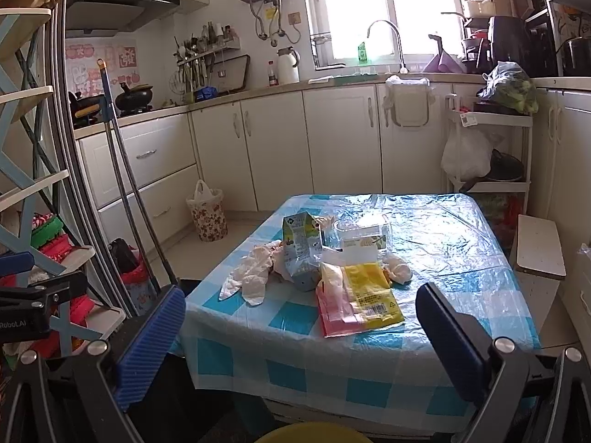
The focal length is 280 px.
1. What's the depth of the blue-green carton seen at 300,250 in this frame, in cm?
41.7cm
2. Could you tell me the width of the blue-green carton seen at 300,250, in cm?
5.7cm
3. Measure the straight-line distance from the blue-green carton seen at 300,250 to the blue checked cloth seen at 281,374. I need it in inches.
7.2in
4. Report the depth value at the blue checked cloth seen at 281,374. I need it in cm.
33.2cm
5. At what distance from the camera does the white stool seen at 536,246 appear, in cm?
63.0cm
